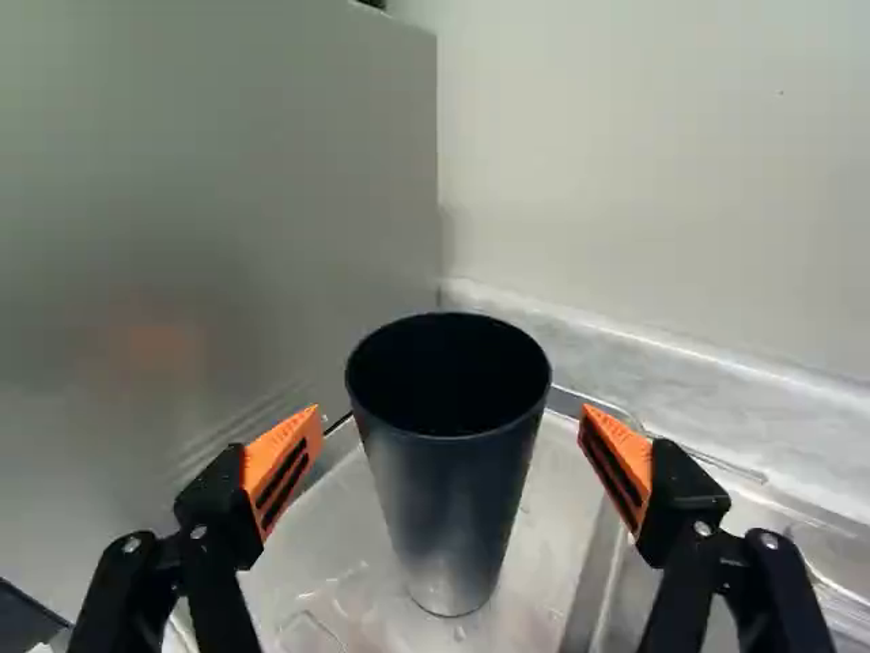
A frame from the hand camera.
In the real world, how wide is the dark cup at pixel column 445, row 387? Answer: about 2.7 in
So how long's the dark cup at pixel column 445, row 387? Answer: about 5.4 in
the depth at the dark cup at pixel column 445, row 387? Answer: about 7.6 in
